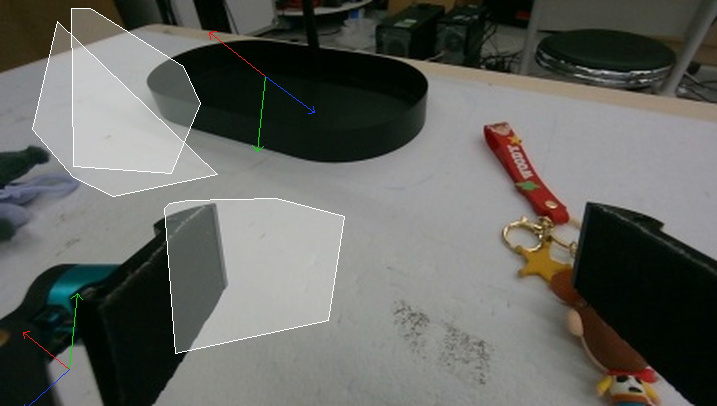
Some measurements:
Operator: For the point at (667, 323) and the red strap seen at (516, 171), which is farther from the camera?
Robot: The red strap seen at (516, 171).
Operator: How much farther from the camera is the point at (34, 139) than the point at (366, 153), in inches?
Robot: About 2.6 inches.
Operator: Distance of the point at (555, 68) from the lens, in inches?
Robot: About 37.3 inches.
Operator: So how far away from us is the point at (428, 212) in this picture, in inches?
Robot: About 9.5 inches.
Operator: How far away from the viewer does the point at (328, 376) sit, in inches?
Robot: About 6.4 inches.
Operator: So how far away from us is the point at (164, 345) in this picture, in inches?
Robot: About 2.6 inches.
